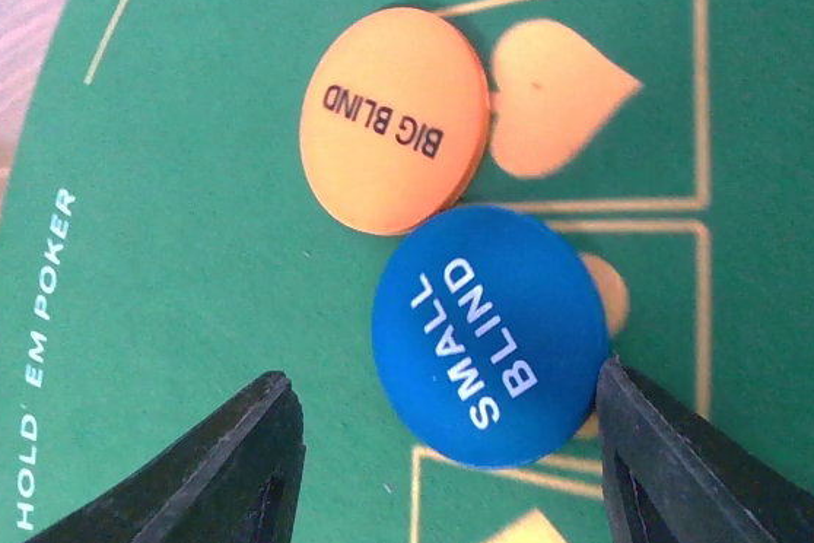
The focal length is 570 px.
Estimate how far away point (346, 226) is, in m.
0.130
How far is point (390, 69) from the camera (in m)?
0.123
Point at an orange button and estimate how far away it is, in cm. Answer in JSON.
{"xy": [394, 121], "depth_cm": 12.2}
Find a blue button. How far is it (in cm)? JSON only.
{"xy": [492, 340], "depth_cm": 9.5}
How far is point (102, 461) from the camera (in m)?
0.175
